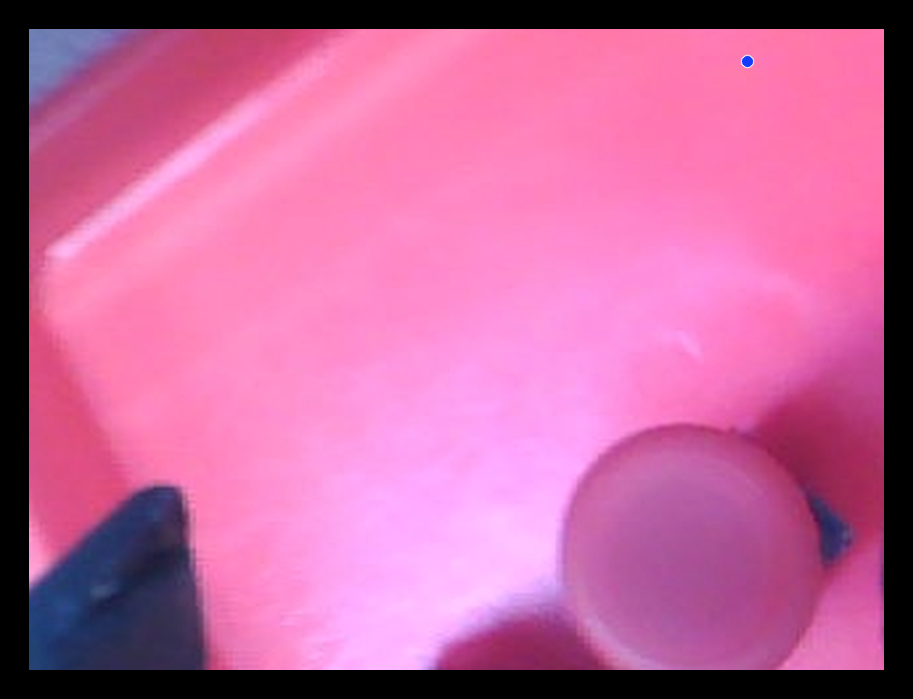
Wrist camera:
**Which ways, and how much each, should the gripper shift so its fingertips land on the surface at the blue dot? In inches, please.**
Right: 1.7 inches, up: 0.2 inches, forward: 6.8 inches

